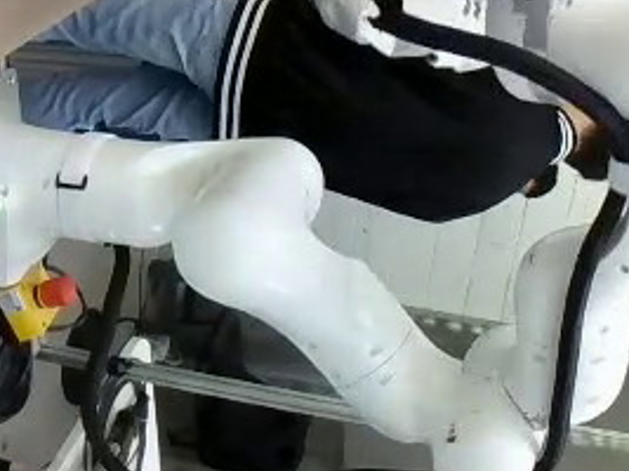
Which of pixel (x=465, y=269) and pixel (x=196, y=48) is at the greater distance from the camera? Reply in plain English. That would be pixel (x=465, y=269).
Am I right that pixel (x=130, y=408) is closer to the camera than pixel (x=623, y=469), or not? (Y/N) Y
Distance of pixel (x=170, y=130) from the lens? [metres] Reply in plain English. It's roughly 1.64m from the lens.
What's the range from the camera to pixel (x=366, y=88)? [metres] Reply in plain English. Somewhere near 1.49m.
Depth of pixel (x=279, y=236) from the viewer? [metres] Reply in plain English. Approximately 0.78m.
